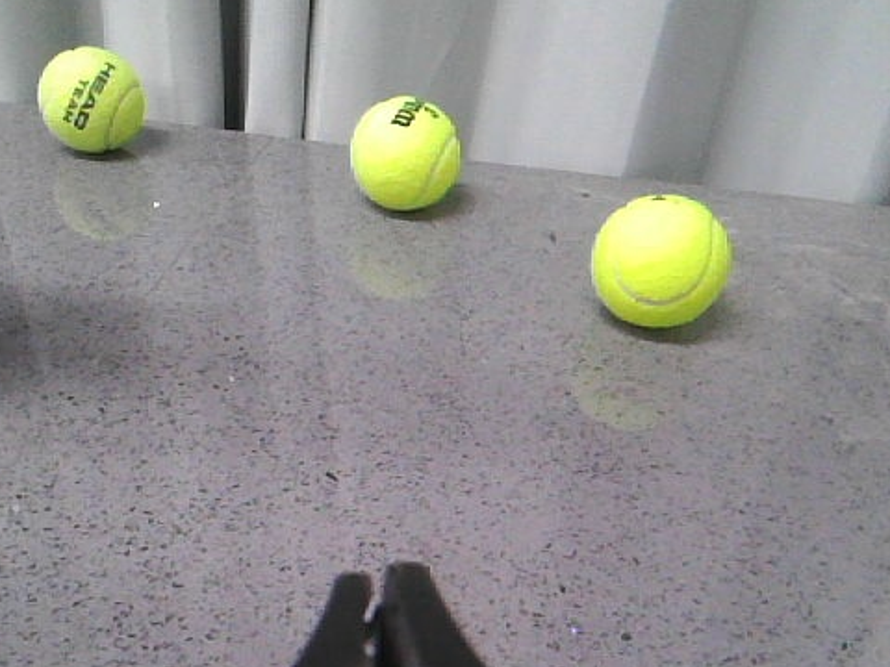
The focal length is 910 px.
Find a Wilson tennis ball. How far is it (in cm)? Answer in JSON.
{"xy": [659, 251], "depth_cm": 44.0}
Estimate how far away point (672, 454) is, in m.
0.391
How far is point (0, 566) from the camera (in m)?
0.315
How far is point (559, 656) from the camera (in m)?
0.299
